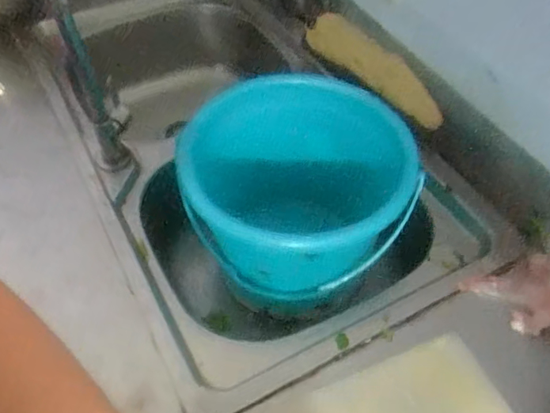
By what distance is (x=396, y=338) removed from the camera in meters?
0.559

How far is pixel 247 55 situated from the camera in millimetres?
1038

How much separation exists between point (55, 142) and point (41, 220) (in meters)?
0.158

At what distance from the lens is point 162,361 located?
536 millimetres

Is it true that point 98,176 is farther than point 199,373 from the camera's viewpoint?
Yes

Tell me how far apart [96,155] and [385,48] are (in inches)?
17.08

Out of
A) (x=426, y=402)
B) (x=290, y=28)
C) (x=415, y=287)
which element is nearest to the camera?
(x=426, y=402)

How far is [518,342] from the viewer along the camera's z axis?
1.855 feet

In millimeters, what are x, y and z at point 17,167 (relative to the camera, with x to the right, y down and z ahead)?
(-345, -52, 699)

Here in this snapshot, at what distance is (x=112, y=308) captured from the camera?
565 millimetres

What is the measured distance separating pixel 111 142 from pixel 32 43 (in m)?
0.342

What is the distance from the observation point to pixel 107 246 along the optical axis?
62.1cm

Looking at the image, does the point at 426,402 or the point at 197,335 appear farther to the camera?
the point at 197,335

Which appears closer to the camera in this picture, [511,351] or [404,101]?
[511,351]

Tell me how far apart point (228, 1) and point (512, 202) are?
0.693m

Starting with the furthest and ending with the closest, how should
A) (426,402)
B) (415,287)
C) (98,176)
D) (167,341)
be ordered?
1. (98,176)
2. (415,287)
3. (167,341)
4. (426,402)

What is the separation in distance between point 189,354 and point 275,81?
0.374 metres

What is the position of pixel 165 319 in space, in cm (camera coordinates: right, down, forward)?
(-12.0, 12.3, 57.4)

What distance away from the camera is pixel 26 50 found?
2.996 feet

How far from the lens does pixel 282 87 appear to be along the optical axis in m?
0.720

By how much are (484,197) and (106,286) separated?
1.551ft

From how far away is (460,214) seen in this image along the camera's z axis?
2.199 feet

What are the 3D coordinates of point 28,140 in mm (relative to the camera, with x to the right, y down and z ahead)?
(-353, -95, 748)
